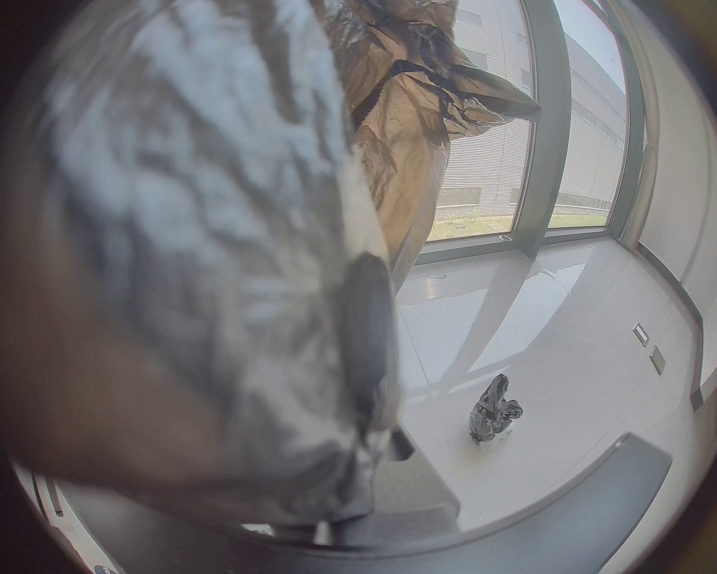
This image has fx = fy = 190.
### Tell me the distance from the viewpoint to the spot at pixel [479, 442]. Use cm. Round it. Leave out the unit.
32

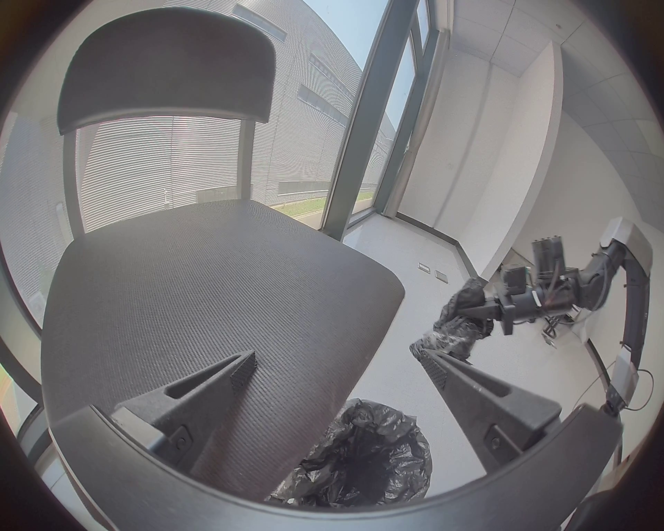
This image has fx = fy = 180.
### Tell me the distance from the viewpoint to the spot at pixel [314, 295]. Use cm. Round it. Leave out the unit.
16

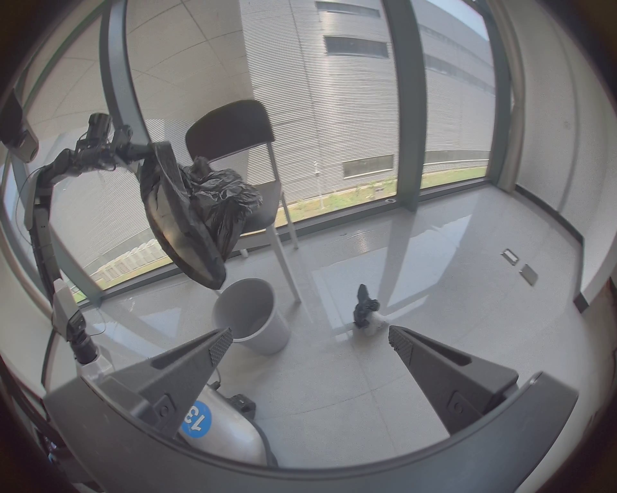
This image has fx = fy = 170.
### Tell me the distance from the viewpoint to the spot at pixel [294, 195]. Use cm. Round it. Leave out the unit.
101

